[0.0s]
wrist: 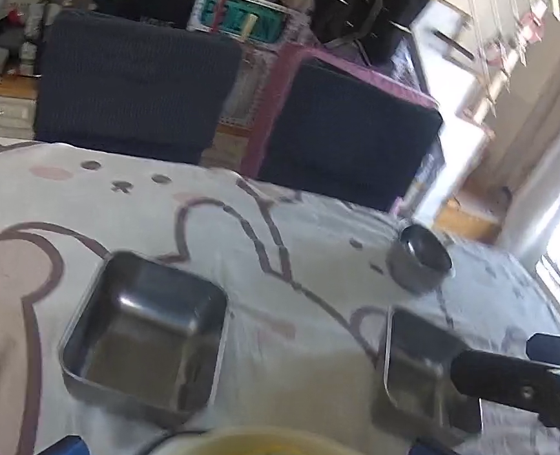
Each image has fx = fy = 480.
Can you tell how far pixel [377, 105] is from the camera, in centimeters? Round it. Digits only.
113
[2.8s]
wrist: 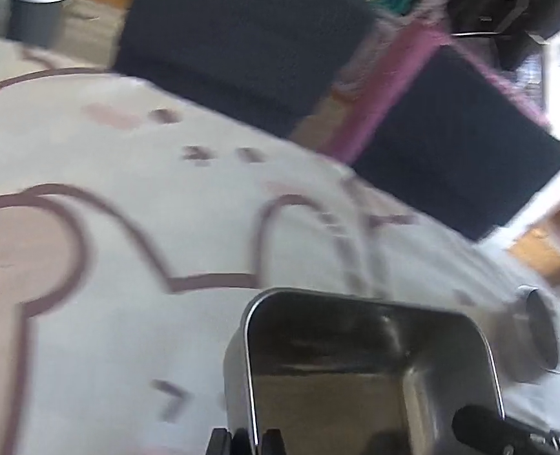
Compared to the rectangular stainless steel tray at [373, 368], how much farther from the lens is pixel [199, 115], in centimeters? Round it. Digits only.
26
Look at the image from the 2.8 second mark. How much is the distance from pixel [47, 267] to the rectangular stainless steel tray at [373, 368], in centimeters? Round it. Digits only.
21
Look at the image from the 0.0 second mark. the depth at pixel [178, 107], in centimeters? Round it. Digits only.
99
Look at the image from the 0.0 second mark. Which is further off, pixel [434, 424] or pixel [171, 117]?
pixel [171, 117]
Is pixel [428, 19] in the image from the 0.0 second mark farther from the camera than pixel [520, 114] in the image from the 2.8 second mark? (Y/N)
Y
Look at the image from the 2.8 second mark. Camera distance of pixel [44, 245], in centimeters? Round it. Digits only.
29
